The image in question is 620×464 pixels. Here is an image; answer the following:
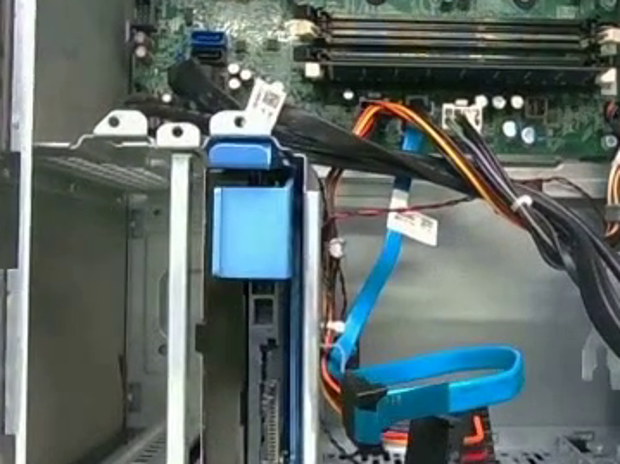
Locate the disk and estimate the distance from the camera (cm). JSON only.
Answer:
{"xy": [268, 390], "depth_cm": 20.4}

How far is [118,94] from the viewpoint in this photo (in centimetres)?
32.3

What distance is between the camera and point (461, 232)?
353 mm

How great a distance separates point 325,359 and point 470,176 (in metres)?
0.096

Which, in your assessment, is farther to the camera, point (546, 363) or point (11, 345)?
point (546, 363)

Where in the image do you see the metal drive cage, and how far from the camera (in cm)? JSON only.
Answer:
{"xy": [180, 330], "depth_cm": 20.3}

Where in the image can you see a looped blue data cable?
[430,378]

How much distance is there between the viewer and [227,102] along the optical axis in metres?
0.281

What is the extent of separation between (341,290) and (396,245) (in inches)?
1.20

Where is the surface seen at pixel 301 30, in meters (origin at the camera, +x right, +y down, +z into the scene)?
(-0.003, -0.095, 0.324)

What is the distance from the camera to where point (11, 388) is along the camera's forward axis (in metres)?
0.192

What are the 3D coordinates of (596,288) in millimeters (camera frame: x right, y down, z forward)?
(105, 21, 241)

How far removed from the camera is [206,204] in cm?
20.3

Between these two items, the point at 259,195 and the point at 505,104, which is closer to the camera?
the point at 259,195

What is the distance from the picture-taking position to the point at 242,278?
7.99 inches

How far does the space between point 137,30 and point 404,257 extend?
17.3 centimetres

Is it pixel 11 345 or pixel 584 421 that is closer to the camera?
pixel 11 345

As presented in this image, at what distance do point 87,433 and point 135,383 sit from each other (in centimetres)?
6.8

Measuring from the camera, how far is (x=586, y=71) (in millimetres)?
307

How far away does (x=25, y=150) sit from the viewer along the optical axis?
19.4 cm
